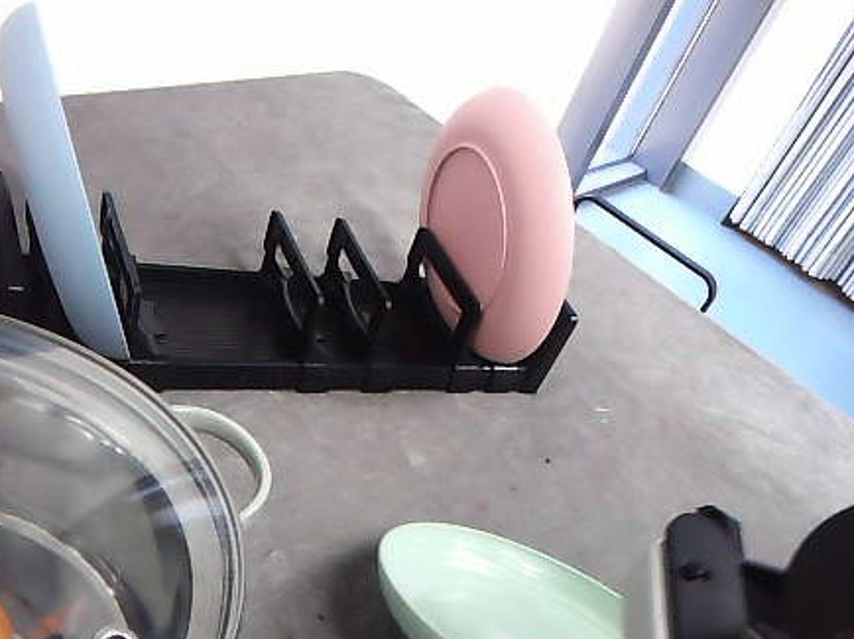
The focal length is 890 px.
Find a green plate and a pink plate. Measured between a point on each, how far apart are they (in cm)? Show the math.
Green plate: at (516, 626), depth ≈ 53.5 cm
Pink plate: at (498, 209), depth ≈ 61.3 cm
Difference in the image plane ≈ 27.0 cm
Depth difference = 61.3 - 53.5 = 7.8 cm
Total distance = √(difference in the image plane² + depth difference²) = √(27.0² + 7.8²) = 28.1 cm
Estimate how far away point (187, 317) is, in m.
0.645
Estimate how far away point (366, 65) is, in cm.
115.2
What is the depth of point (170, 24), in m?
0.870
